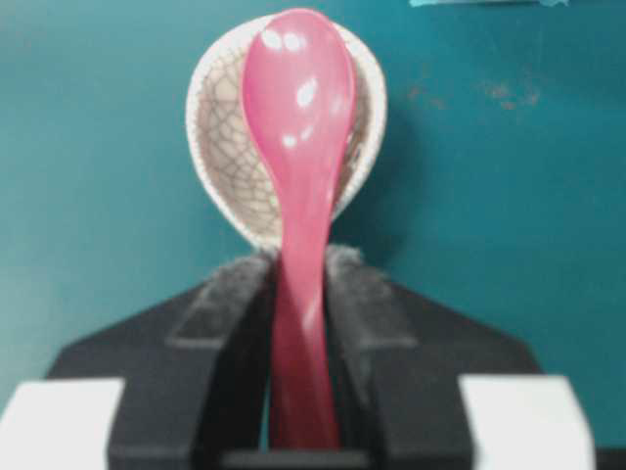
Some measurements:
1. Is the distance from the camera to the spot at pixel (283, 320) smaller than the distance from the camera to the spot at pixel (107, 312)? (yes/no)
Yes
2. Please give distance of the spot at pixel (247, 215) from the spot at pixel (442, 53). Answer in centimetres. Roughly is fine. Reply in plain English.
About 11 cm, straight-line.
3. Is the spot at pixel (442, 53) nearer the camera than the spot at pixel (169, 291) is? (yes/no)
No
4. Depth to the spot at pixel (574, 228), please. Answer in centimetres. Roughly is fine. Reply in plain English.
21 cm.
5. What distance separates the spot at pixel (514, 322) from the spot at pixel (283, 320)? Answer in centimetres. Roughly is fine. Reply in plain English.
My estimate is 8 cm.
